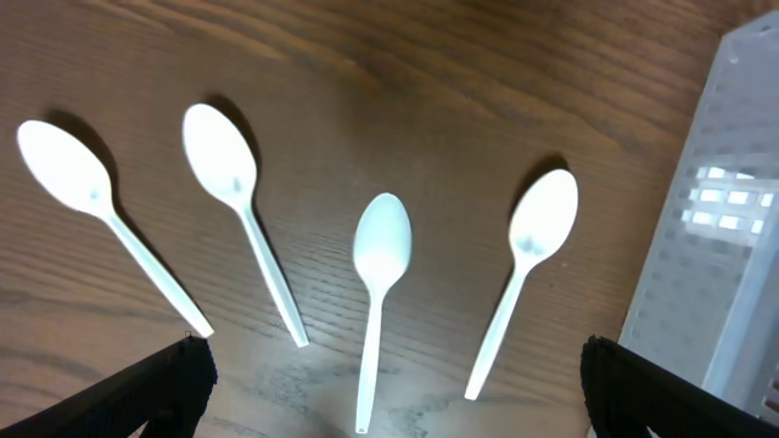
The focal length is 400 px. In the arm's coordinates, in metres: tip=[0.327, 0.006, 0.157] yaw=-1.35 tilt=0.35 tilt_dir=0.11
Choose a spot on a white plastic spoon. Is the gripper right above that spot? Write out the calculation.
White plastic spoon: pixel (382, 237)
Spot straight below the gripper: (380, 245)
Offset right in the image ≈ 0.002 m
Offset up in the image ≈ 0.005 m
Image right, in the arm's axes = (cos(yaw), sin(yaw)) = (cos(-1.35), sin(-1.35)) = (0.219, -0.976)
Image up, in the arm's axes = (-sin(yaw), cos(yaw)) = (0.976, 0.219)
Move = offset right × image right + offset up × image up = 0.002 × (0.219, -0.976) + 0.005 × (0.976, 0.219) = (0.005, -0.001) m
New position = tip + move = (0.327, 0.006) + (0.005, -0.001) = (0.332, 0.005) m
Length of the move = √(0.005² + (-0.001)²) = 0.005 m
Lined up (within 0.02 m)? 0.005 < 0.02, so yes
